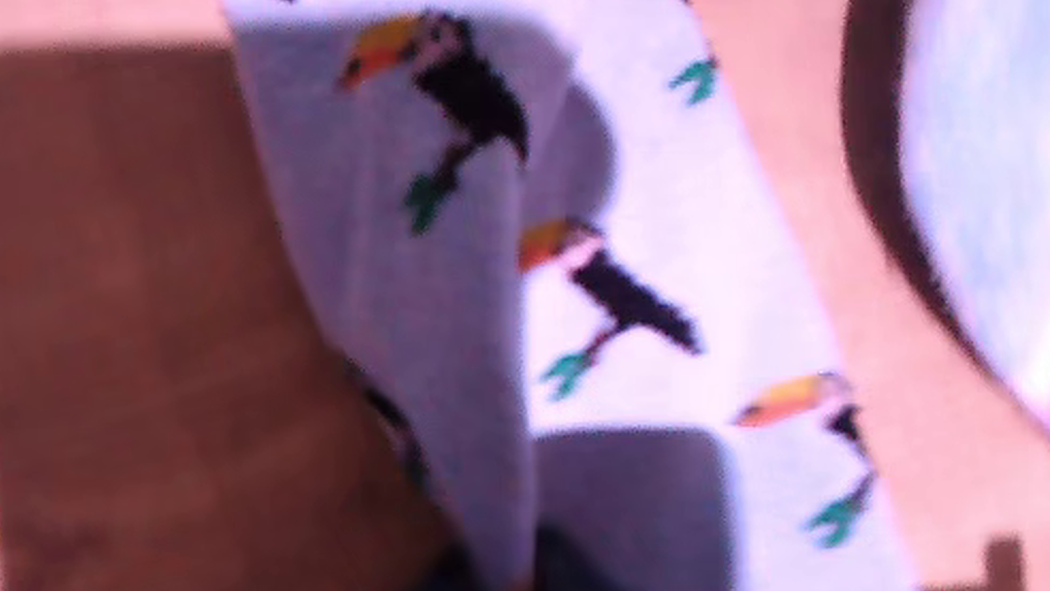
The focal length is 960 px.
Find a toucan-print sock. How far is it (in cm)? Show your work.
Location: (541, 246)
Edge pixels: (347, 354), (771, 196)
Apparent size = √((771 - 347)² + (354 - 196)²) = 452 px
True size ≈ 6.1 cm
Distance = focal length × true size / apparent size = 960 × 6.1 / 452 = 13.0 cm
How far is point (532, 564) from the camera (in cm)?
12.0
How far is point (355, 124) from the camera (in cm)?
12.2
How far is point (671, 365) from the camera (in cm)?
12.7
